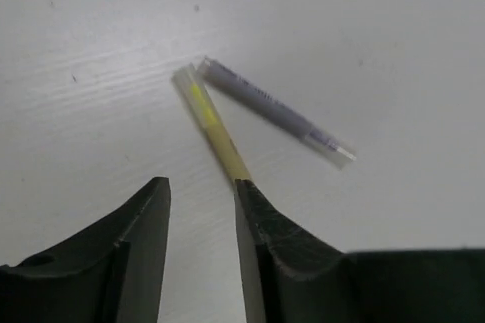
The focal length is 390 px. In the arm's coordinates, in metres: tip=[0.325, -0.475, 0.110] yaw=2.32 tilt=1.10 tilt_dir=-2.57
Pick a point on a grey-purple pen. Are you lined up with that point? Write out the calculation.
Grey-purple pen: at (214, 72)
Going straight down, the gripper lands at: (157, 196)
Gap right in the picture ≈ 0.031 m
Gap up in the picture ≈ 0.075 m
Picture right, in the arm's axes = (cos(yaw), sin(yaw)) = (cos(2.32), sin(2.32)) = (-0.681, 0.732)
Picture up, in the arm's axes = (-sin(yaw), cos(yaw)) = (-0.732, -0.681)
Move = gap right * picture right + gap up * picture up = 0.031 * (-0.681, 0.732) + 0.075 * (-0.732, -0.681) = (-0.076, -0.028) m
Target = tip + move = (0.325, -0.475) + (-0.076, -0.028) = (0.249, -0.503) m
Distance to move = sqrt((-0.076)^2 + (-0.028)^2) = 0.081 m
Lined up (within 0.02 m)? 0.081 >= 0.02, so no
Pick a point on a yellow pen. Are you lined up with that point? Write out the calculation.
Yellow pen: at (189, 83)
Going straight down, the gripper lands at: (157, 196)
Gap right in the picture ≈ 0.016 m
Gap up in the picture ≈ 0.067 m
Picture right, in the arm's axes = (cos(yaw), sin(yaw)) = (cos(2.32), sin(2.32)) = (-0.681, 0.732)
Picture up, in the arm's axes = (-sin(yaw), cos(yaw)) = (-0.732, -0.681)
Move = gap right * picture right + gap up * picture up = 0.016 * (-0.681, 0.732) + 0.067 * (-0.732, -0.681) = (-0.060, -0.034) m
Target = tip + move = (0.325, -0.475) + (-0.060, -0.034) = (0.265, -0.509) m
Distance to move = sqrt((-0.060)^2 + (-0.034)^2) = 0.069 m
Lined up (within 0.02 m)? 0.069 >= 0.02, so no
